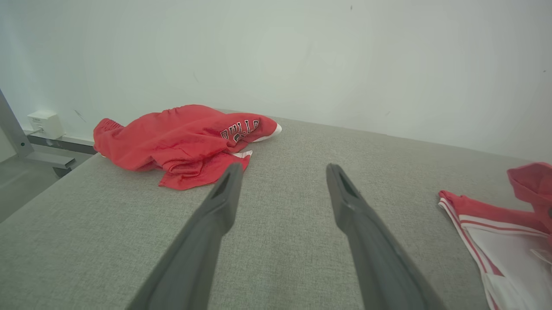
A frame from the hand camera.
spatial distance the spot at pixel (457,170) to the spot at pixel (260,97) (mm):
491
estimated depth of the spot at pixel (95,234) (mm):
201
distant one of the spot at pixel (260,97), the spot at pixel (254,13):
spot at pixel (260,97)
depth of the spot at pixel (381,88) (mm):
585
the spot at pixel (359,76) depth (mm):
573
